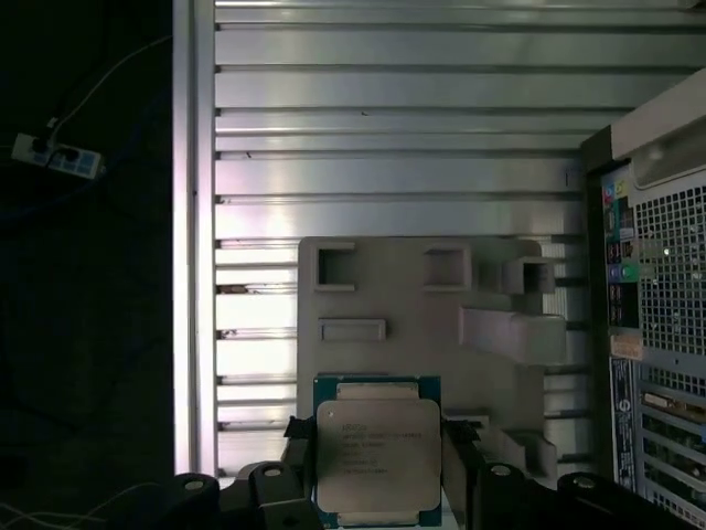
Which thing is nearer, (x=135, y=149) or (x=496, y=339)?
(x=496, y=339)

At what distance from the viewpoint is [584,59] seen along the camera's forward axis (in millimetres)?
405

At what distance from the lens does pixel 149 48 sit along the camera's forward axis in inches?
47.83

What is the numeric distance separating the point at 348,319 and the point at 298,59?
23.9 cm

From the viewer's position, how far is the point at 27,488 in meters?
1.15

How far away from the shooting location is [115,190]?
118.2 centimetres

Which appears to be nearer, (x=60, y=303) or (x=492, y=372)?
(x=492, y=372)

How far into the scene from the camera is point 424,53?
400mm

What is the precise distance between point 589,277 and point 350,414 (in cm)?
31.7

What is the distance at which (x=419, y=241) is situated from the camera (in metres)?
0.39

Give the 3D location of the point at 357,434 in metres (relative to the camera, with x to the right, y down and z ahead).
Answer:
(0.002, 0.054, 0.143)

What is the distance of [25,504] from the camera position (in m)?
1.15

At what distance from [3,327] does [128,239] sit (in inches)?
15.82

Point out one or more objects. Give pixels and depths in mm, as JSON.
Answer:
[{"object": "grey tray", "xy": [419, 296], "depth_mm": 383}, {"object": "cpu", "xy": [377, 455], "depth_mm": 142}]

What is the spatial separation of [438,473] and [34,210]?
137.4 centimetres

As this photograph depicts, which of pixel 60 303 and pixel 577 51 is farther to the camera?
pixel 60 303

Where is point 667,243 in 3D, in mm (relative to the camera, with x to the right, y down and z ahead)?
(226, -19, 309)

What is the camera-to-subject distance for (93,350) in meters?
1.16
